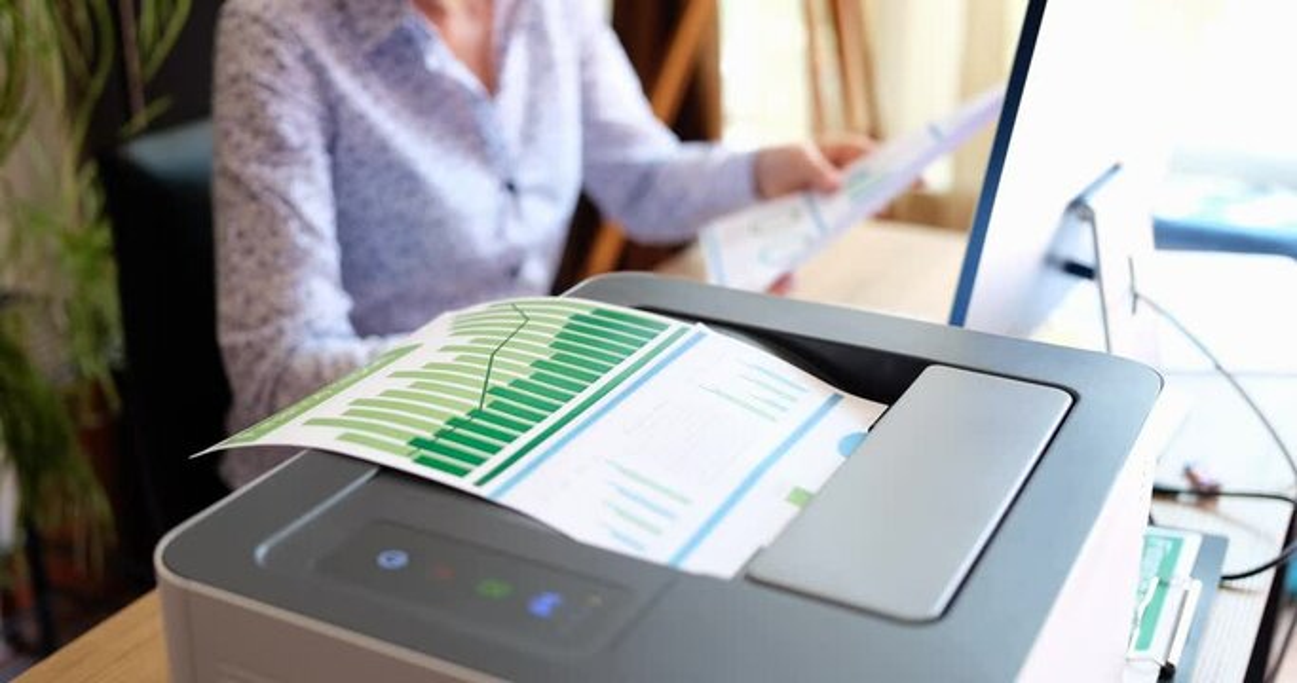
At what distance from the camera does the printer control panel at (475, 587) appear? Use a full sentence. The camera sees the printer control panel at (475, 587) at a depth of 732 mm.
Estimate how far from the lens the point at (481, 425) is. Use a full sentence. The distance from the camera to the point at (481, 425) comes out to 812 mm.
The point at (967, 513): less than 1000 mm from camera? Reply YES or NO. YES
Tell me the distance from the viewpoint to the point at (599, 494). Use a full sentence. Measured from the camera, the point at (599, 494) is 779 mm away.
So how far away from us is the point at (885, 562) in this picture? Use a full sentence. The point at (885, 562) lies at roughly 740 mm from the camera.
